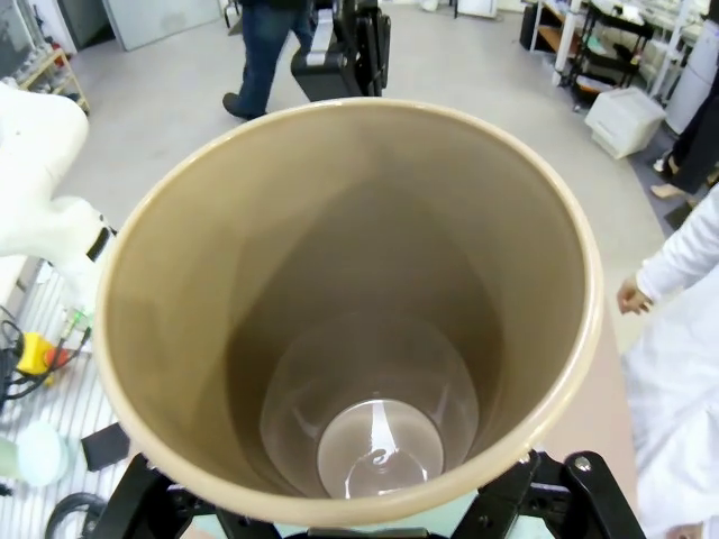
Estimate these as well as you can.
Operator: How far away does the cup at (348, 303) sit from the point where this was shot? Tell me briefly.
Robot: Somewhere near 152 mm.
Operator: Work out how far point (301, 153) is from the camera's viewpoint. Tell me briefly.
Robot: That's 115 mm.
Operator: Between point (324, 256) and point (189, 271), what's closest to the camera? Tell me briefly.
Robot: I'd say point (189, 271).
Operator: Which has more distance from the camera: point (400, 267) or point (373, 402)? Tell me briefly.
Robot: Point (373, 402) is the farther one.
Operator: In three-dimensional space, how far apart are the cup at (348, 303) and point (301, 153)? Tell me briefly.
Robot: Around 60 mm, point to point.
